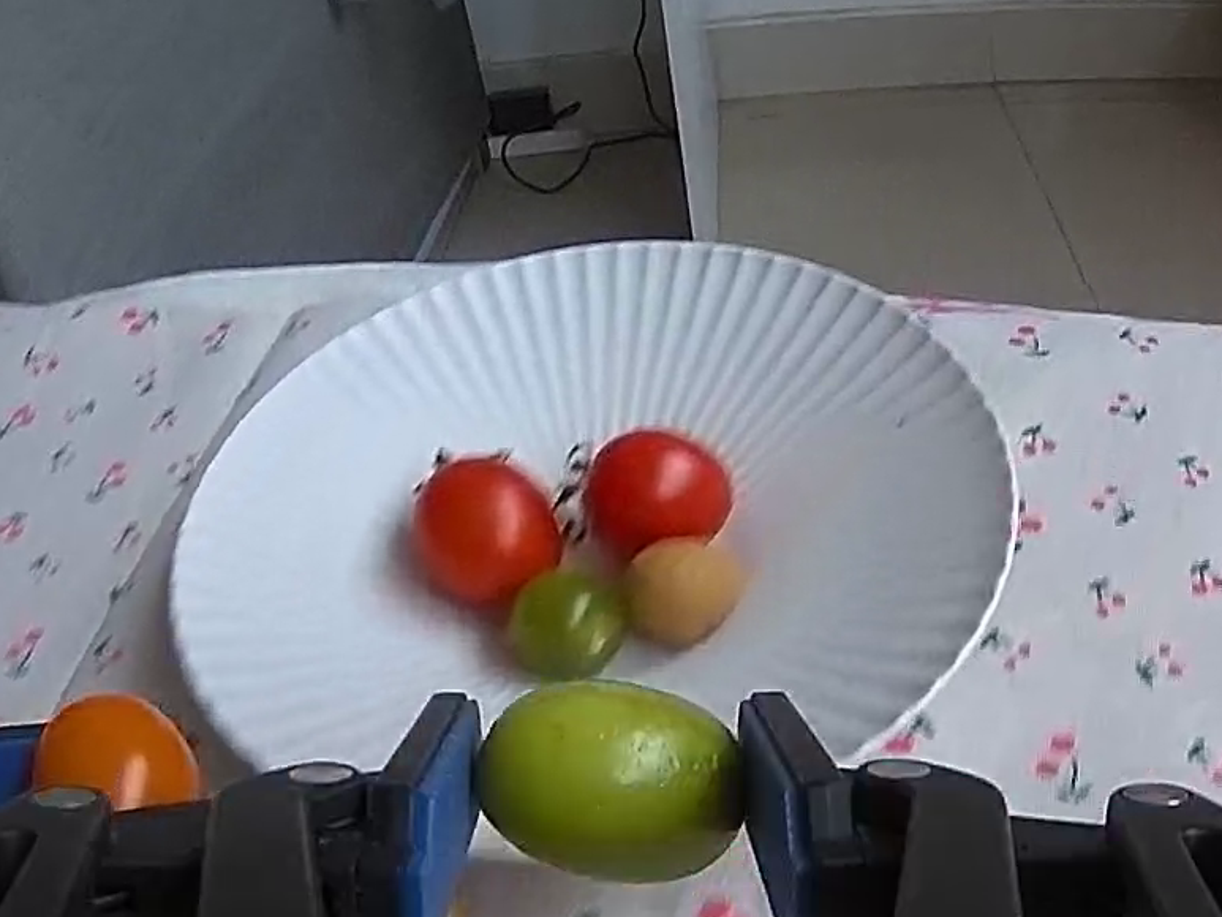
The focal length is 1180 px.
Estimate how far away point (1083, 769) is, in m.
0.253
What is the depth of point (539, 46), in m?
1.254
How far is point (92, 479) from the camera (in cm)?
39.4
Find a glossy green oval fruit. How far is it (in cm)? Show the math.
Position in the image: (607, 780)
Endpoints: (589, 879), (634, 683)
Size in pixels = √((634 - 589)² + (879 - 683)²) = 201 px
True size ≈ 2.5 cm
Depth = focal length × true size / size in pixels = 1180 × 2.5 / 201 = 14.7 cm
